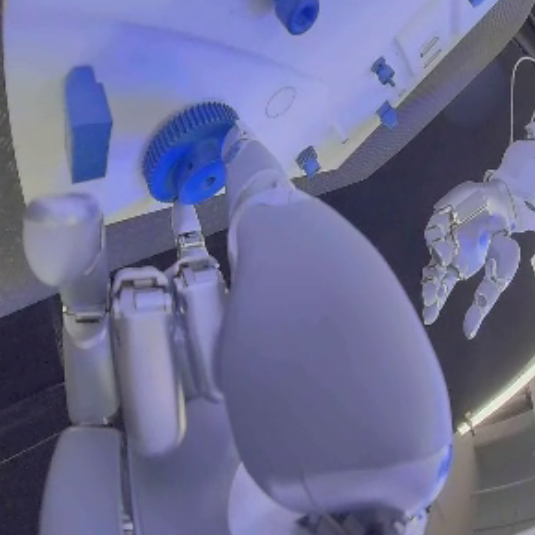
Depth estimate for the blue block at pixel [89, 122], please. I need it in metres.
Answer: About 0.059 metres.
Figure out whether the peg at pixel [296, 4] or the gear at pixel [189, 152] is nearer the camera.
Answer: The peg.
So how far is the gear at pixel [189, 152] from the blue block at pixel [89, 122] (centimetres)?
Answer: About 6.3 centimetres.
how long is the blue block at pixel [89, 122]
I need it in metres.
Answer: About 0.032 metres.
